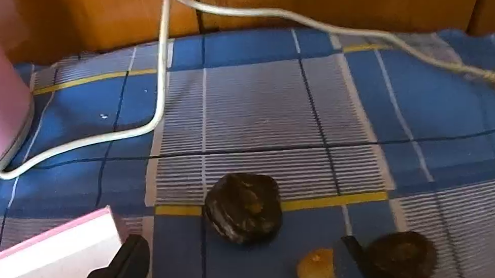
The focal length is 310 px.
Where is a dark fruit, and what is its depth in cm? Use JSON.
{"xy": [242, 211], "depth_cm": 17.8}
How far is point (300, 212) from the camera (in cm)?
20.1
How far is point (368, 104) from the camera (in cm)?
25.8
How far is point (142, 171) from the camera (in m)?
0.223
